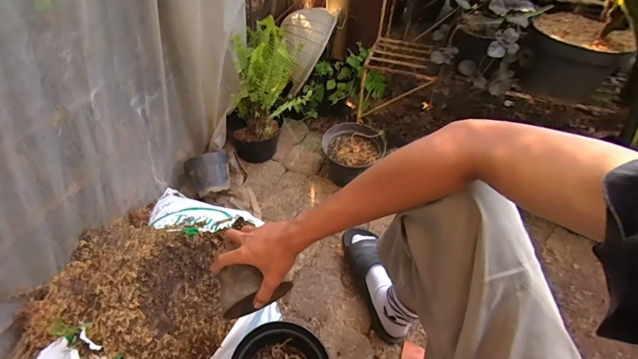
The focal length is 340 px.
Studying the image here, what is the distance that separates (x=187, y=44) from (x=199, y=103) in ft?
0.514

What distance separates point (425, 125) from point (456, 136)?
1.011m

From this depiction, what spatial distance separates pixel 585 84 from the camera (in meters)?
0.858

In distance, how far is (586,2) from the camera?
91.8cm

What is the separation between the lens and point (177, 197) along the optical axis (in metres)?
0.870

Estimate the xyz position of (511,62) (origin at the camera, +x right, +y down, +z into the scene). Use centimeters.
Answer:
(48.8, -29.8, 90.0)

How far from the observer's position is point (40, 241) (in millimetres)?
608

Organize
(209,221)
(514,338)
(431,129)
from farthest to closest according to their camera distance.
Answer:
(431,129)
(209,221)
(514,338)

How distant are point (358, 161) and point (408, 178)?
22.27 inches

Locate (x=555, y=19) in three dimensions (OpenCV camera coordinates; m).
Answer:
(0.612, -0.416, 0.922)

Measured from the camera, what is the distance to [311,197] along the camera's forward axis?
0.988 metres

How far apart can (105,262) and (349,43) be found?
96.8cm

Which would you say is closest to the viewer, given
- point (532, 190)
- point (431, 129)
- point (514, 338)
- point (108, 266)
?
point (532, 190)

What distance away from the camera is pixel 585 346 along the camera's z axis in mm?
803

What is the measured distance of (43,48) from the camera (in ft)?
1.627

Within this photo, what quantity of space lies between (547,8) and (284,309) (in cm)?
100.7

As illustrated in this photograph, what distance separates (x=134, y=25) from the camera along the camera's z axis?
0.610 meters

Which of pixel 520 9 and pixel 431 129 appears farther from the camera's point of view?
pixel 431 129

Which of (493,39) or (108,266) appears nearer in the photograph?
(108,266)

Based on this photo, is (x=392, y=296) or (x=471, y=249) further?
(x=392, y=296)

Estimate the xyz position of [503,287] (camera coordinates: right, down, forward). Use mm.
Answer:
(194, 114, 377)

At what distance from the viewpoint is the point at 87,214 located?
2.313 feet

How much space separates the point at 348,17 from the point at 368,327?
0.910 meters
